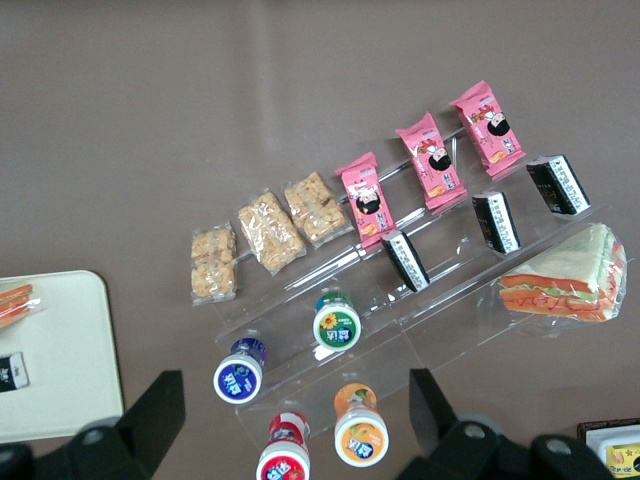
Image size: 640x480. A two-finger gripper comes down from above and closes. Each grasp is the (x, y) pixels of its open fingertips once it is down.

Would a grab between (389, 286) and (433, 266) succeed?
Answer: Yes

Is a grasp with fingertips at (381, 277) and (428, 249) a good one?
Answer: Yes

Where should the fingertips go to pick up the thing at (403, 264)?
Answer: [[385, 268], [420, 250]]

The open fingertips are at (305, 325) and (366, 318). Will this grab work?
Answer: Yes

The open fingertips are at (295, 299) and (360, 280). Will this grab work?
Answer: No

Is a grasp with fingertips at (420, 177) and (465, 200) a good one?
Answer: No

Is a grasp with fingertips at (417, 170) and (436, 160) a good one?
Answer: No

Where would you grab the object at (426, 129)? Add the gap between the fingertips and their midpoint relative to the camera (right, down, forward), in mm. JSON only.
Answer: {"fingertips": [[402, 176], [451, 154]], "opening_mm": 77, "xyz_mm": [149, -109, 559]}

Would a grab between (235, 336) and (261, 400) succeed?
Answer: Yes

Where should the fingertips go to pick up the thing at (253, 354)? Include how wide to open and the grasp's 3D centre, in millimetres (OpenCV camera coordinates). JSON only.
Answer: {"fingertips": [[215, 357], [270, 384]], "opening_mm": 77, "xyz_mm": [-101, 162, 477]}

